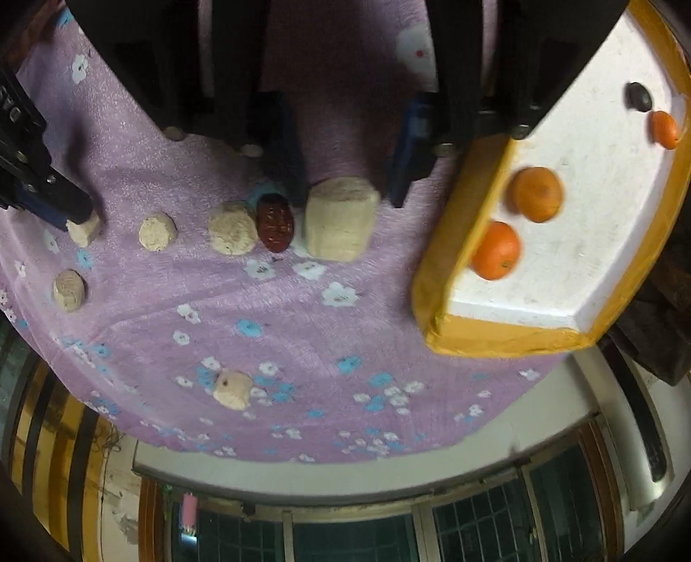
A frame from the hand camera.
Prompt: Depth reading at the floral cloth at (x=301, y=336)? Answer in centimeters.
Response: 19.1

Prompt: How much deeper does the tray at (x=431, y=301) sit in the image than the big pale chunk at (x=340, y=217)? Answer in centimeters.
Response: 2.8

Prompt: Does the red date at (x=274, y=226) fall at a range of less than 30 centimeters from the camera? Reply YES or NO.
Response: YES

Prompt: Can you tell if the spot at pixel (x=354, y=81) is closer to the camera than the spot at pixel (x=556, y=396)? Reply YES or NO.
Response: YES

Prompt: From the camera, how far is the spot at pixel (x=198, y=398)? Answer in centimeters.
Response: 25.7

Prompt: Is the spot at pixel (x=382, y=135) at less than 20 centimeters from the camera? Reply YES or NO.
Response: YES

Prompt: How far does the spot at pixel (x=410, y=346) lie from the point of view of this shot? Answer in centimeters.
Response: 21.4

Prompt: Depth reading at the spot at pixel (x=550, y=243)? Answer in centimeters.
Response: 15.2

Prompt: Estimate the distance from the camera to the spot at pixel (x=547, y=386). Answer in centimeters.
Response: 120.8

